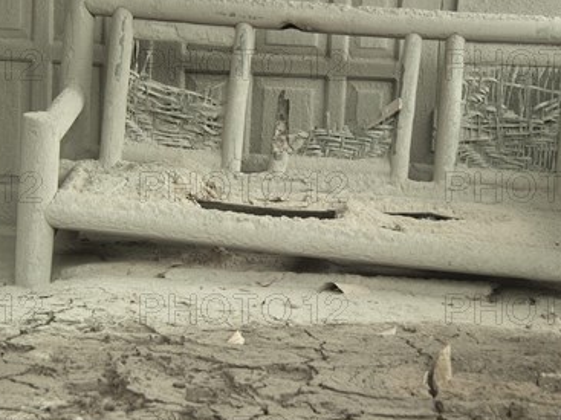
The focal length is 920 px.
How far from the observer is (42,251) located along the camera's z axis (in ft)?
13.6

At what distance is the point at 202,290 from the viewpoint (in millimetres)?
4110

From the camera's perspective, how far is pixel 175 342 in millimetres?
3405

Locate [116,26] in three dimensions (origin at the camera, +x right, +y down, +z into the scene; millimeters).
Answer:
(-835, -936, 4711)

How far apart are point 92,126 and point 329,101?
1.43m

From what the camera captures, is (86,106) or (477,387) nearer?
(477,387)

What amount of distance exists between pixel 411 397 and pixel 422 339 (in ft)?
1.99

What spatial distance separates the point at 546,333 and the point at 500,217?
2.84 feet

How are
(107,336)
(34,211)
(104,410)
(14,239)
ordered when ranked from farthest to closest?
1. (14,239)
2. (34,211)
3. (107,336)
4. (104,410)

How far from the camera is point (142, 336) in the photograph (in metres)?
3.46

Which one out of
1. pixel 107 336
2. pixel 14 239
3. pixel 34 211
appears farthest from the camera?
pixel 14 239

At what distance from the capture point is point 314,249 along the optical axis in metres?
4.15

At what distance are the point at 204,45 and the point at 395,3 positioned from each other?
1.29m

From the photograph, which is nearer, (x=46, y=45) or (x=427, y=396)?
(x=427, y=396)

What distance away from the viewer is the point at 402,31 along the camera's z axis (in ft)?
15.5

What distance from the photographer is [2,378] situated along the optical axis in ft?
9.70

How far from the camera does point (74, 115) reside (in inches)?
178

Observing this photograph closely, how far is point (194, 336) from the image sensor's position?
137 inches

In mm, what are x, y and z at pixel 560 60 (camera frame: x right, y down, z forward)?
(1465, -784, 4808)

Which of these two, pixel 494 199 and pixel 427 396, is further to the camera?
pixel 494 199

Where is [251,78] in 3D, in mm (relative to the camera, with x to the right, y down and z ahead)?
(-174, -786, 5507)

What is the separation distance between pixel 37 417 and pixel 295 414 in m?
0.76

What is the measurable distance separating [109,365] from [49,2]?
3.13 meters
